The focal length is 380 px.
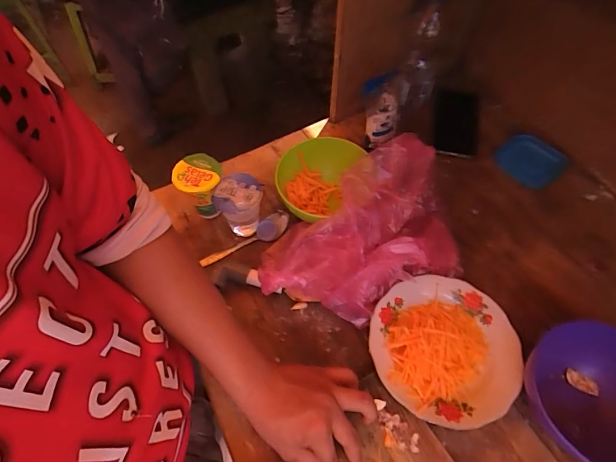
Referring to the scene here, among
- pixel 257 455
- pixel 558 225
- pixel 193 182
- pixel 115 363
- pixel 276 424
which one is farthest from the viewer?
pixel 558 225

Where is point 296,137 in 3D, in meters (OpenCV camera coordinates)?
(-0.024, -0.178, 0.705)

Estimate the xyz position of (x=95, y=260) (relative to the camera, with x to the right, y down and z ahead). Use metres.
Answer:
(-0.187, 0.026, 0.320)

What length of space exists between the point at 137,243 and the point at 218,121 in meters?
1.60

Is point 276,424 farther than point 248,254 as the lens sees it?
No

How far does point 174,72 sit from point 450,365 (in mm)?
1444

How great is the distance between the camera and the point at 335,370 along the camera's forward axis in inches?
17.30

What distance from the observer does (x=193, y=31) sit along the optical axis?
51.42 inches

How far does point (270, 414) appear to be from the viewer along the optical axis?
394mm

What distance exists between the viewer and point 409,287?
1.778ft

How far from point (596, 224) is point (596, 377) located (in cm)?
23.9

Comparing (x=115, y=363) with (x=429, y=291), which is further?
(x=429, y=291)

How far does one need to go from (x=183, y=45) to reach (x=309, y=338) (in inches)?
46.59

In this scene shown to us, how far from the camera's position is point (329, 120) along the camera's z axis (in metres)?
0.71

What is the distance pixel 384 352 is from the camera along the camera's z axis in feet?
1.61

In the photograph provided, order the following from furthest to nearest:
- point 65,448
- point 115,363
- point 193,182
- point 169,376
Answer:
point 193,182 → point 169,376 → point 115,363 → point 65,448

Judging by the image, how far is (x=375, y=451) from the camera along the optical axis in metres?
0.45

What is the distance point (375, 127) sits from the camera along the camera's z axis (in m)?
0.64

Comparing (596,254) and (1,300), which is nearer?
(1,300)

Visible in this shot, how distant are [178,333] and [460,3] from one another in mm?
633

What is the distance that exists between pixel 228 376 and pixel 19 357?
0.23m

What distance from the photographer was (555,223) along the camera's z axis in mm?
590

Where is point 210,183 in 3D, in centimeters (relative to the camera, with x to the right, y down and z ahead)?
(-14.3, -6.9, 53.4)
